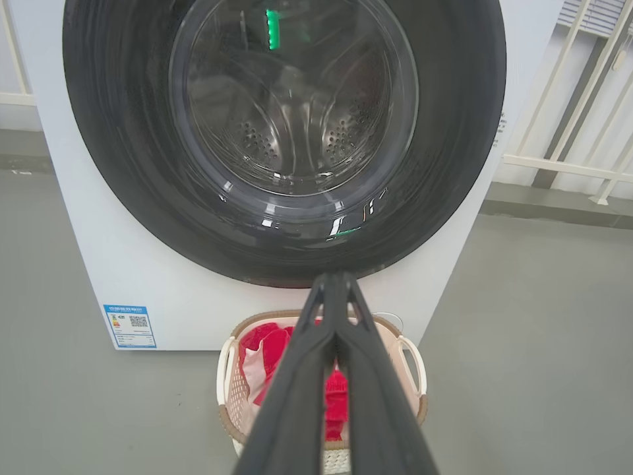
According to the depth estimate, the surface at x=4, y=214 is 38.8 inches from the camera.
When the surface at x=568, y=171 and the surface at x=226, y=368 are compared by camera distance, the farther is the surface at x=568, y=171.
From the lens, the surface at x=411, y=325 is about 25.1 inches away.
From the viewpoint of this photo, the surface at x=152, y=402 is 21.9 inches away.
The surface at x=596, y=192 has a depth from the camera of 63.9 inches.
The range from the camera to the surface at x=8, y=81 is 46.4 inches.
